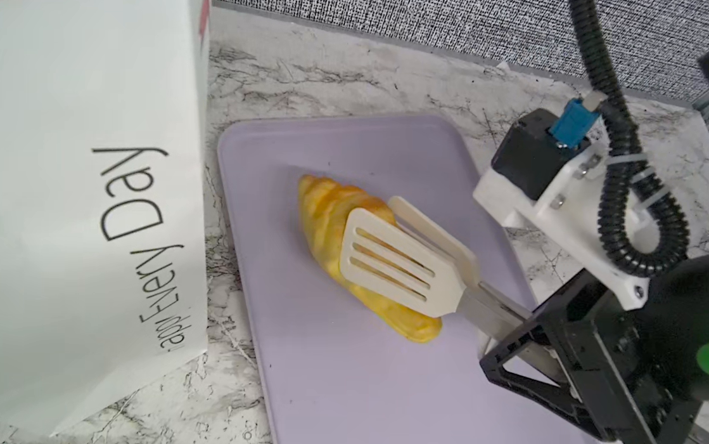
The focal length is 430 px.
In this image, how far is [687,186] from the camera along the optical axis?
59.7 cm

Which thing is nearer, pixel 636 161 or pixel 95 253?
pixel 95 253

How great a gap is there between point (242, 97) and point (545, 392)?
0.359 metres

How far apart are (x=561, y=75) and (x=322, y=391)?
53.3 centimetres

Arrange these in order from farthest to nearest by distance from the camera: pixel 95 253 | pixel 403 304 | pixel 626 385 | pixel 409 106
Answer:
1. pixel 409 106
2. pixel 403 304
3. pixel 626 385
4. pixel 95 253

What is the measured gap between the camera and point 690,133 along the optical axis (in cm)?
65.9

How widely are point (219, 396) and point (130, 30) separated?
26.6cm

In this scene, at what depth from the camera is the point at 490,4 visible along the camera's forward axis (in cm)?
56.8

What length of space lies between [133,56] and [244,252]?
267 mm

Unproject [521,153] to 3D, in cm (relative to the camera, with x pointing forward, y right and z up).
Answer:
(21.3, 7.9, 3.0)

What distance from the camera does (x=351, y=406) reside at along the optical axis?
322mm

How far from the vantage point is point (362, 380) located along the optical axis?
334 mm

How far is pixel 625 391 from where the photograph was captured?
0.178 m

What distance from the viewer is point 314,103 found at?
1.511 feet

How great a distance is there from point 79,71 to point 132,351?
171mm

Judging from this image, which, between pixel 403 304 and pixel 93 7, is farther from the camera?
pixel 403 304

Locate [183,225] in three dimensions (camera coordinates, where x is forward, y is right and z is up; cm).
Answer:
(15.8, -6.5, -0.2)

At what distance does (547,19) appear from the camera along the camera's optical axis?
59.4 centimetres

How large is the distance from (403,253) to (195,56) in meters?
0.192

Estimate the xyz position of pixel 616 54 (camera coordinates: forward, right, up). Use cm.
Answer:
(64.8, 36.8, 21.9)

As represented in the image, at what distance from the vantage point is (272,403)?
306 millimetres

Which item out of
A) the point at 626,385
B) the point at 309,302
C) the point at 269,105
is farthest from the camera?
the point at 269,105
